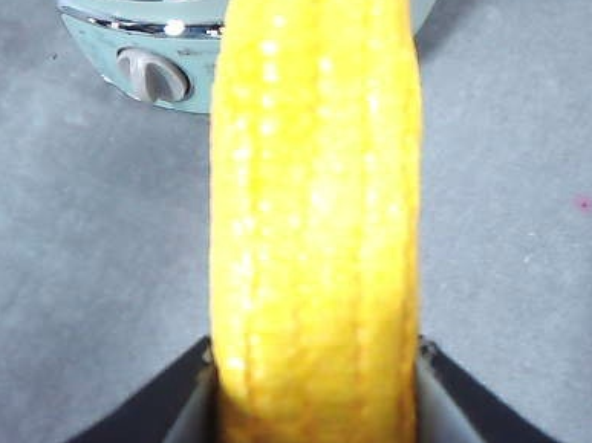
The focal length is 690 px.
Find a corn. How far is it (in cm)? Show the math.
Location: (317, 89)
Edges: (211, 230), (415, 230)
Apparent span = 415 - 211 = 204 px
True span: about 3.3 cm
Distance from the camera = focal length * true span / apparent span = 690 * 3.3 / 204 = 11.2 cm
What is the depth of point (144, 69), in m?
0.36
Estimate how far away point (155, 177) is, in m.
0.44
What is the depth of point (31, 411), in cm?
40.0
